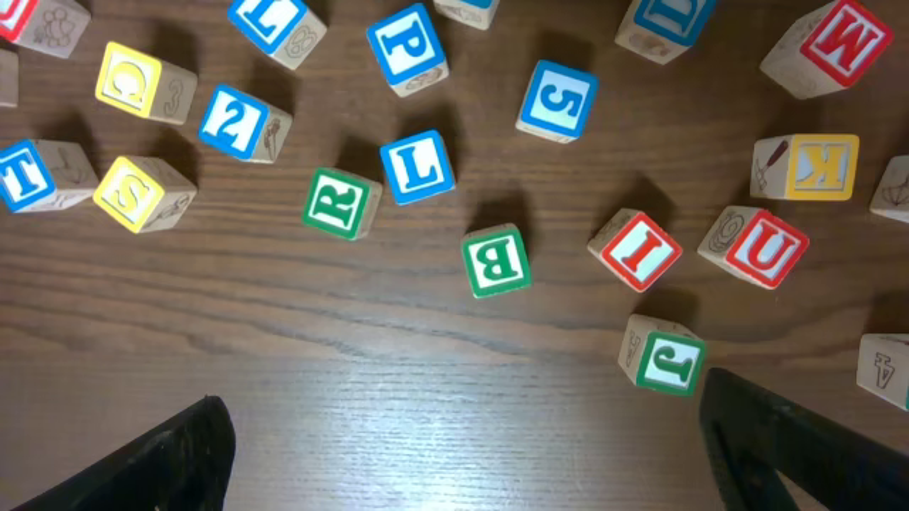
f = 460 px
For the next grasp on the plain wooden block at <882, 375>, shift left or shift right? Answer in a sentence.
Relative to my fingers, the plain wooden block at <882, 375> is on my right.
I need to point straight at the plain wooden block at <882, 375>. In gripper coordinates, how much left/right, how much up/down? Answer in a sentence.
To line the gripper up with the plain wooden block at <882, 375> in its own frame, it should move 8.9 in right and 3.4 in down.
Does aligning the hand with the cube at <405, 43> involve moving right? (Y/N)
N
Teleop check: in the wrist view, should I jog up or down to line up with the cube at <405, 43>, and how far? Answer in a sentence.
Relative to where the jaws point in the wrist view, the cube at <405, 43> is 2.8 in up.
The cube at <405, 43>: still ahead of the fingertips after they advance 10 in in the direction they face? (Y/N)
N
